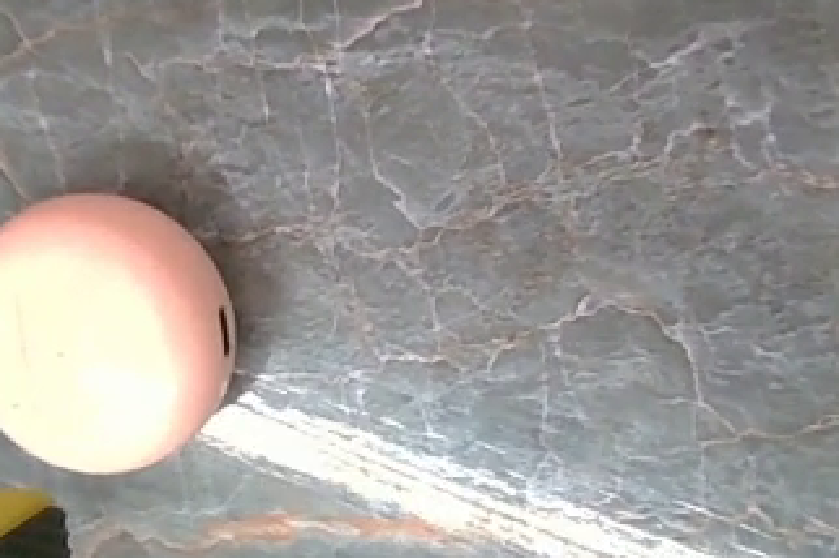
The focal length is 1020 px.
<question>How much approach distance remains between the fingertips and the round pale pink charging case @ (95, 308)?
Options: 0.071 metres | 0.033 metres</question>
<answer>0.071 metres</answer>
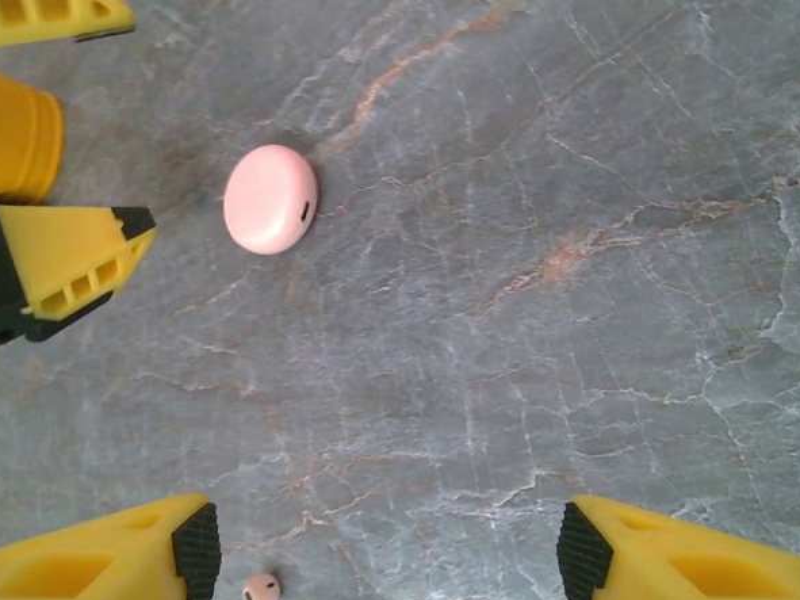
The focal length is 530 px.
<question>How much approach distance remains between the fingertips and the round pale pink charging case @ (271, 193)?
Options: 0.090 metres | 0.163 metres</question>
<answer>0.163 metres</answer>
